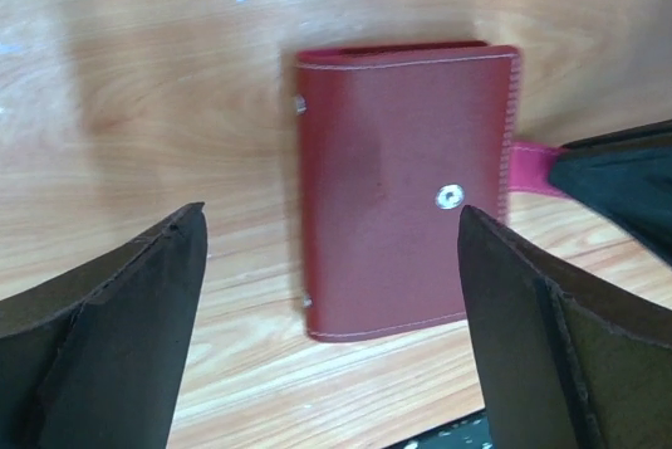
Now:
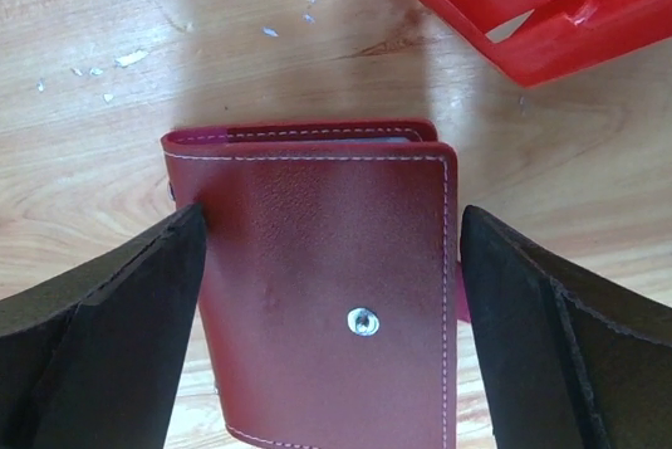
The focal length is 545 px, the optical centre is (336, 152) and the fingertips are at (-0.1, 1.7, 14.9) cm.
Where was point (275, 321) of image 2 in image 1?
[376, 207]
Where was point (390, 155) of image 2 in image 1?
[473, 55]
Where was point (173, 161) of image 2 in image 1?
[304, 71]
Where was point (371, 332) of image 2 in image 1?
[455, 205]
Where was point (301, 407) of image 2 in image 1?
[392, 282]
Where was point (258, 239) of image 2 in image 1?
[368, 133]
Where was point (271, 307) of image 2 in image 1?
[374, 194]
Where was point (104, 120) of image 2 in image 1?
[234, 19]
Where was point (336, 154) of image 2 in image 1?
[434, 57]
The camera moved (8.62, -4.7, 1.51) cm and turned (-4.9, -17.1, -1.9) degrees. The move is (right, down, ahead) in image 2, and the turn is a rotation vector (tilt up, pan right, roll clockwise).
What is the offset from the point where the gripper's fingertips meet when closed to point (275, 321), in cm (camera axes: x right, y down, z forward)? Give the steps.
Match in image 1: (376, 207)
Lens distortion: small
Without the rotation = (376, 207) rotated by (4.9, 17.1, 1.9) degrees = (547, 166)
Parallax in x = 547 - 275 = 272 px
Pixels from centre = 547 - 336 = 211 px
Depth = (focal length · move right - pixels from centre · move ahead) / parallax = (545 · 8.62 - 211 · 1.51) / 272 = (4697.9 - 318.61) / 272 = 4379.29 / 272 = 16.1 cm
Right of the camera = (x - centre x) · depth / focal length = (275 - 336) · 16.1 / 545 = -1.8 cm
Down from the camera = (y - centre y) · depth / focal length = (321 - 152) · 16.1 / 545 = 5.0 cm
Offset = (right, down, depth) - fingertips = (-1.8, 5.0, 16.1) - (-0.1, 1.7, 14.9) = (-1.7, 3.3, 1.2) cm
Between the fingers? no
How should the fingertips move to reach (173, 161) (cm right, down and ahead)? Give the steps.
Match in image 1: (304, 71)
Lens distortion: small
Without the rotation = (304, 71) rotated by (4.9, 17.1, 1.9) degrees = (474, 21)
Parallax in x = 474 - 173 = 301 px
Pixels from centre = 474 - 336 = 138 px
Depth = (focal length · move right - pixels from centre · move ahead) / parallax = (545 · 8.62 - 138 · 1.51) / 301 = (4697.9 - 208.38) / 301 = 4489.52 / 301 = 14.9 cm
Right of the camera = (x - centre x) · depth / focal length = (173 - 336) · 14.9 / 545 = -4.5 cm
Down from the camera = (y - centre y) · depth / focal length = (161 - 152) · 14.9 / 545 = 0.2 cm
Offset = (right, down, depth) - fingertips = (-4.5, 0.2, 14.9) - (-0.1, 1.7, 14.9) = (-4.4, -1.5, 0.0) cm
Between the fingers? maybe
